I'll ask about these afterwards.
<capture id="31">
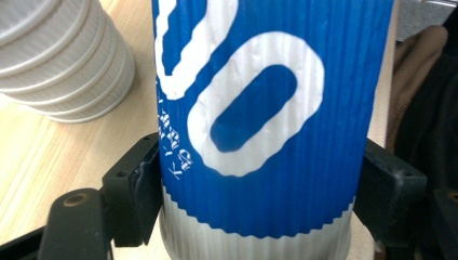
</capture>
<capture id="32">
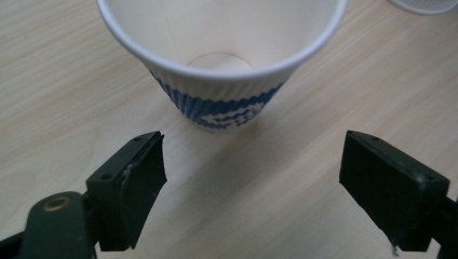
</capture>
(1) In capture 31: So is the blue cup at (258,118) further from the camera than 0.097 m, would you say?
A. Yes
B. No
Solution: B.
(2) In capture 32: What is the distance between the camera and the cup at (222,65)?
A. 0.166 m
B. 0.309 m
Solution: A.
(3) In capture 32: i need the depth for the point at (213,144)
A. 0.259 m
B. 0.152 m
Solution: B.
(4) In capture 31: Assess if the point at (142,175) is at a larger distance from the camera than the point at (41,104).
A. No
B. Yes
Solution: A.
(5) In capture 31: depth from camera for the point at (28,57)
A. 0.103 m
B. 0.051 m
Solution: A.
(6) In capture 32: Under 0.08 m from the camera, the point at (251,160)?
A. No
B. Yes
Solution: A.
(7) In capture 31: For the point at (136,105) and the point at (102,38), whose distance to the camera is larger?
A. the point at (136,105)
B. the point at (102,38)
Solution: A.
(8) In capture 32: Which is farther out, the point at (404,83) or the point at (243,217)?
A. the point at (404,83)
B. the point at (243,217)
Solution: A.
